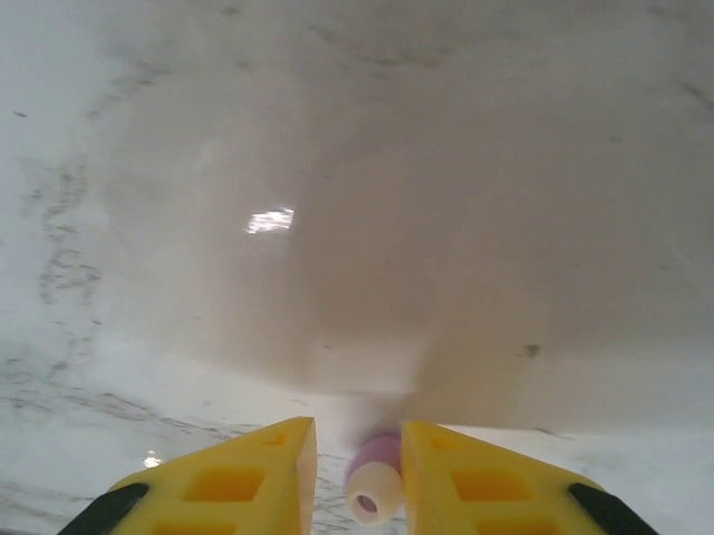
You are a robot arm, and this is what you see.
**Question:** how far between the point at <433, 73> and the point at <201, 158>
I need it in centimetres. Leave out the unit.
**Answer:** 3.9

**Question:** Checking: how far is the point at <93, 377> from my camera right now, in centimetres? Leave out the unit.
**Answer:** 11.9

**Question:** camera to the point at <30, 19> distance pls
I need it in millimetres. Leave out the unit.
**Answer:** 65

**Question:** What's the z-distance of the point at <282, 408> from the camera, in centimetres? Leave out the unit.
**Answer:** 10.8

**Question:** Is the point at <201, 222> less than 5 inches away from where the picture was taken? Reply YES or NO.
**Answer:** YES

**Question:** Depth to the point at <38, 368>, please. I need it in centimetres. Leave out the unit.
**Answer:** 12.3

